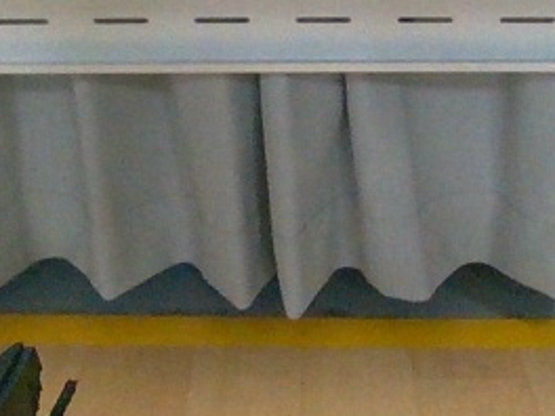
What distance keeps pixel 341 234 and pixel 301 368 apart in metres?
0.15

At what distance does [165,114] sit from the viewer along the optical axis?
35.61 inches

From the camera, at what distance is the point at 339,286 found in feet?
3.34

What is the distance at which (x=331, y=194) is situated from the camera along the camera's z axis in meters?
0.91

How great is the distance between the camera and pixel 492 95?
2.842ft

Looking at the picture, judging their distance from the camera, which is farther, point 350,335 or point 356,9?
point 350,335

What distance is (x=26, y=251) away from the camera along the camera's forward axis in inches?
38.93

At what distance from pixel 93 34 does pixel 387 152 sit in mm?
319

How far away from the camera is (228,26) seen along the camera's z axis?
2.554ft

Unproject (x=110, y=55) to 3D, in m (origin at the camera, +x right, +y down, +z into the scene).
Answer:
(-0.160, -0.147, 0.797)

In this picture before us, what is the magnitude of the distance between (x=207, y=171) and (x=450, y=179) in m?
0.27

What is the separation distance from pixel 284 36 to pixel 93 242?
0.31m

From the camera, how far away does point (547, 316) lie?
97.0cm

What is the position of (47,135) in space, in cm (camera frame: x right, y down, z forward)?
(-25.0, -8.0, 90.9)

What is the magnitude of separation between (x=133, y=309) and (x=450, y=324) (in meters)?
0.37

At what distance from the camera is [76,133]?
89.7 centimetres

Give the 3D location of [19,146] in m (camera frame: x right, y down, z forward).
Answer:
(-0.285, -0.069, 0.924)

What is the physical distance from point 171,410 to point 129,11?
1.326ft

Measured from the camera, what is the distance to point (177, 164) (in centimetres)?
93.0
